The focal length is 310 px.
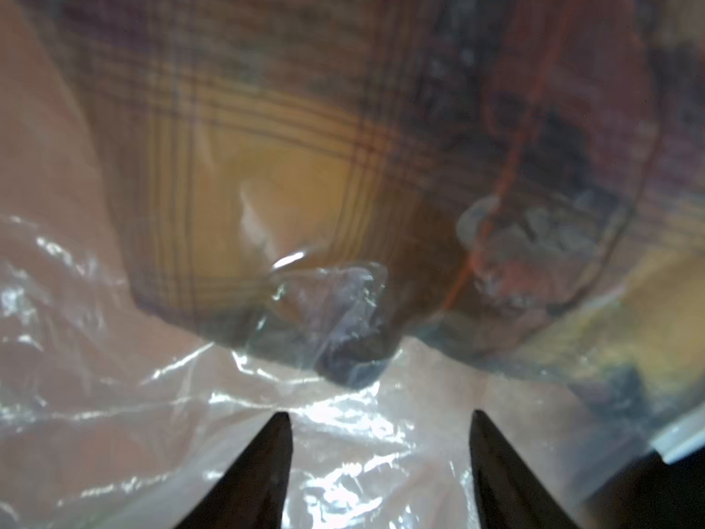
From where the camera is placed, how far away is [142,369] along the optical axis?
13.4cm

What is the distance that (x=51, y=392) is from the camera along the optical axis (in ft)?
0.43

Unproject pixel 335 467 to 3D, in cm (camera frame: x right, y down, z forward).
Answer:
(-0.8, 9.4, 15.6)

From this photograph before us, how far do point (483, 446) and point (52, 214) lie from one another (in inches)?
6.18

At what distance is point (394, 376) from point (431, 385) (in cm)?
2.0

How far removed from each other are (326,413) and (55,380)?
10.8cm

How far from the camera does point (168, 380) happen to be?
0.14 meters

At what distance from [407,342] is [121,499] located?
0.14 meters

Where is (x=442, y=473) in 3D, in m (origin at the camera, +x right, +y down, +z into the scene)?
(0.049, 0.105, 0.165)

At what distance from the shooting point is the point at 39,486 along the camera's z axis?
139 millimetres

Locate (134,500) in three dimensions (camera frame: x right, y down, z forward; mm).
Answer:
(-96, 98, 147)

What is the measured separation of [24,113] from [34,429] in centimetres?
11.2

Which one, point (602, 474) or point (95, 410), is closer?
point (95, 410)

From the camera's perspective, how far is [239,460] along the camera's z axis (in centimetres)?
7.5

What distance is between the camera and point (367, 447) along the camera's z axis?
0.511 ft

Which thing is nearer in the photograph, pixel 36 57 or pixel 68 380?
pixel 36 57

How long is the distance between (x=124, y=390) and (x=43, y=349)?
0.103 feet

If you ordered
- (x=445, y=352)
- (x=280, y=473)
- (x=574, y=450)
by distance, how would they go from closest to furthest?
(x=280, y=473)
(x=445, y=352)
(x=574, y=450)

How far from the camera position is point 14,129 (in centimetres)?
10.7

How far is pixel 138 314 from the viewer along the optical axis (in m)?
0.13

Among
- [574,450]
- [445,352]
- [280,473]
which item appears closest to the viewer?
[280,473]

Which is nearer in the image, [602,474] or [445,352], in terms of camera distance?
[445,352]

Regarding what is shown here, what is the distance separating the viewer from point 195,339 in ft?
0.44
